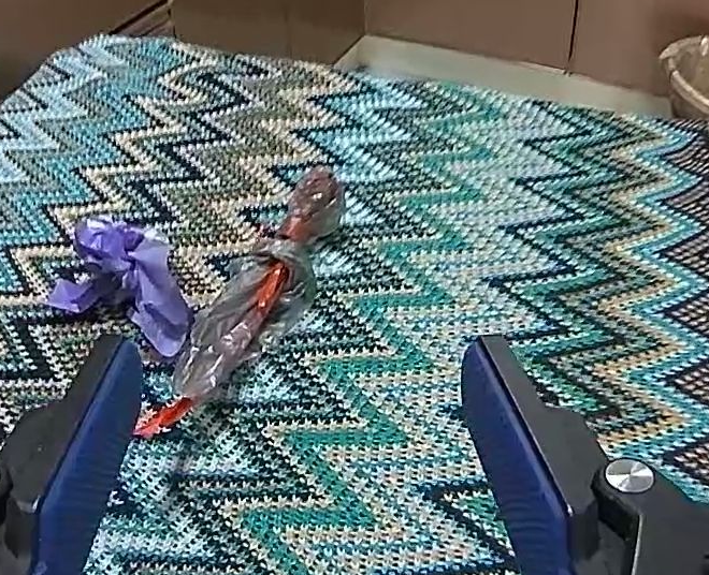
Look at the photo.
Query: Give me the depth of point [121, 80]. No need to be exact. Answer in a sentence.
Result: Relative to the camera, point [121, 80] sits at a depth of 20in.
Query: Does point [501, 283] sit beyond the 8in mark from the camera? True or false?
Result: True
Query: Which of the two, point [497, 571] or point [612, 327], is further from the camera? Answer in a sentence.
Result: From the camera's viewpoint, the farther of point [497, 571] and point [612, 327] is point [612, 327].
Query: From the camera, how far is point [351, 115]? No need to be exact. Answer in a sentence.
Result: From where the picture was taken, point [351, 115] is about 18in away.
